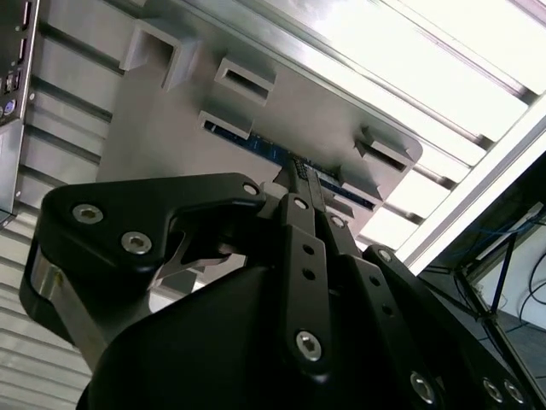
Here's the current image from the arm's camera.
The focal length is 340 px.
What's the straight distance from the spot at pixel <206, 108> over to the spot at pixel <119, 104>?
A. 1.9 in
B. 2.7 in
B

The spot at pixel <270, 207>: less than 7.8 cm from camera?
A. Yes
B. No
B

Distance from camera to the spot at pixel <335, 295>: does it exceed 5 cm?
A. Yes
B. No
A

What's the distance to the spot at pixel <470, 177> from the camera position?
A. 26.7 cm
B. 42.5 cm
A

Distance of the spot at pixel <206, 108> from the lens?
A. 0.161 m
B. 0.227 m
B

